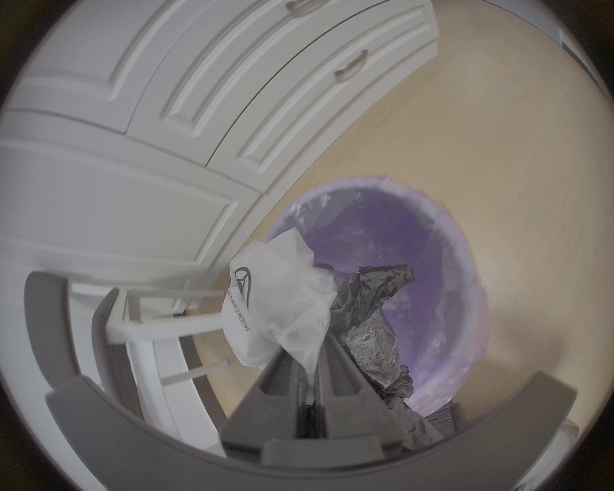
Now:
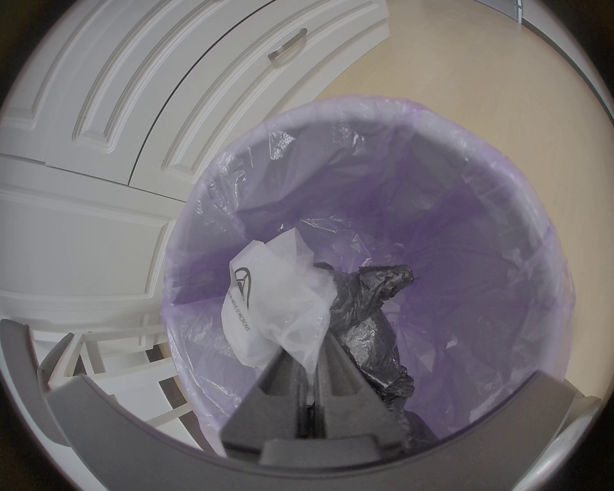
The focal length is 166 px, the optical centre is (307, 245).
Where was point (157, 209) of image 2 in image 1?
[225, 190]
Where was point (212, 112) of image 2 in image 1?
[284, 117]
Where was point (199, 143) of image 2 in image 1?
[270, 140]
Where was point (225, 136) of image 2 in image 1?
[291, 137]
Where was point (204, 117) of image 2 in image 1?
[278, 120]
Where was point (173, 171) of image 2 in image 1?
[245, 160]
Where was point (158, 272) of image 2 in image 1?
[211, 243]
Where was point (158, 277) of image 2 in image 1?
[210, 247]
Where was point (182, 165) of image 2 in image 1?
[253, 157]
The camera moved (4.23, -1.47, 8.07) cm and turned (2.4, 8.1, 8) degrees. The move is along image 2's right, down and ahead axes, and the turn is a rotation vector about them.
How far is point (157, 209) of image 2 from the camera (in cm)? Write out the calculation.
Same point in image 1: (225, 190)
Lens distortion: too large to triangulate
Depth ≈ 27.2 cm
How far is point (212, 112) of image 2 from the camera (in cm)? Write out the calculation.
Same point in image 1: (284, 117)
Lens distortion: too large to triangulate
Depth ≈ 22.7 cm
